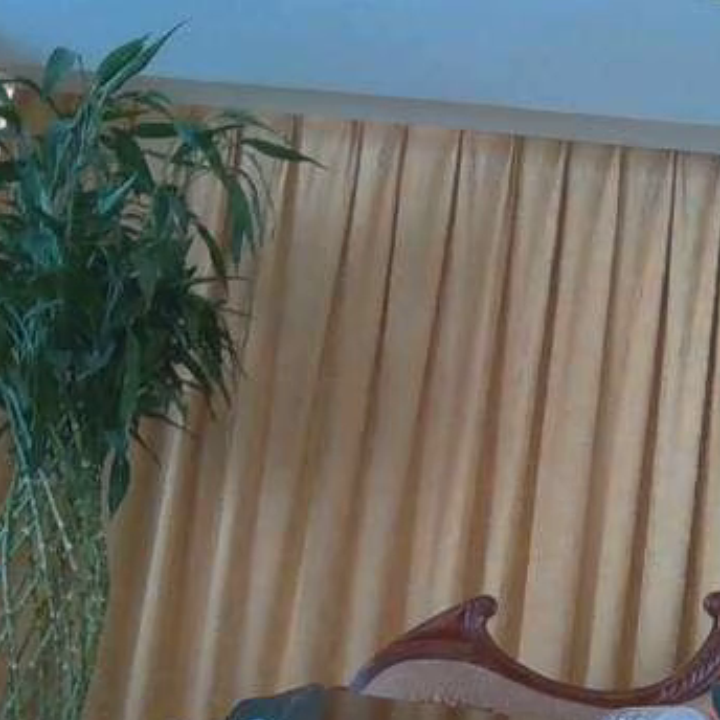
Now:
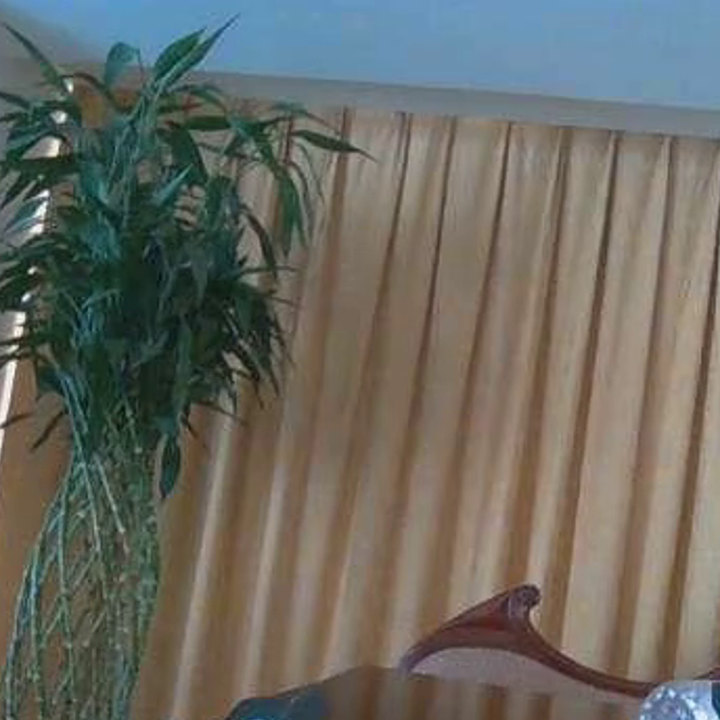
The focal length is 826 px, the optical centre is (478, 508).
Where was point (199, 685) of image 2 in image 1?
[151, 703]
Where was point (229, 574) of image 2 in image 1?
[181, 588]
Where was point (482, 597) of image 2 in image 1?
[439, 608]
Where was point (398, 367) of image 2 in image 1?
[352, 376]
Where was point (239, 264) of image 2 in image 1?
[188, 274]
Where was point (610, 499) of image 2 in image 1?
[566, 507]
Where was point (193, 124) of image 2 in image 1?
[139, 131]
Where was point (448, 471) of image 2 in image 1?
[404, 481]
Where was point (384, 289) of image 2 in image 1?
[336, 298]
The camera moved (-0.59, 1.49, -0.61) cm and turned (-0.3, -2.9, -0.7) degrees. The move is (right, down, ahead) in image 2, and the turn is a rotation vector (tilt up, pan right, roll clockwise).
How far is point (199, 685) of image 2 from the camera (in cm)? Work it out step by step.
In image 1: (151, 703)
Lens distortion: small
Without the rotation = (151, 703) rotated by (0.3, 2.9, 0.7) degrees = (197, 691)
Parallax in y = 691 - 685 = 6 px, too small to triangulate
Estimated depth ≈ 250.7 cm
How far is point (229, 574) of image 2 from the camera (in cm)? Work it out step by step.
In image 1: (181, 588)
Lens distortion: small
Without the rotation = (181, 588) rotated by (0.3, 2.9, 0.7) degrees = (227, 579)
Parallax in y = 579 - 574 = 5 px, too small to triangulate
Estimated depth ≈ 257.2 cm
